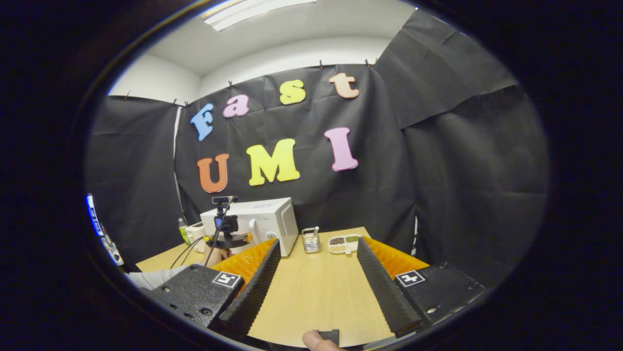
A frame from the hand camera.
Find the real distance, not the image one, between the surface at [302, 265] and the surface at [393, 204]. Use millimeters. Leave out the unit.
687
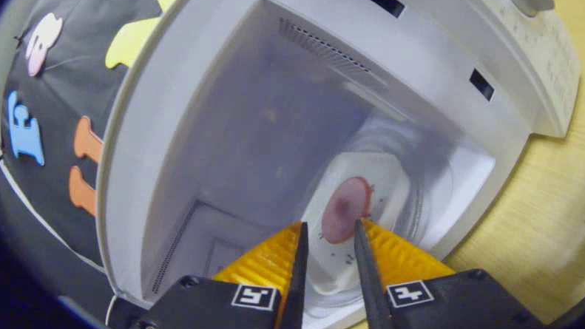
Find the real distance, not the image one, between the surface at [402, 35] and the surface at [277, 120]. Use millimeters. Leave out the unit.
315
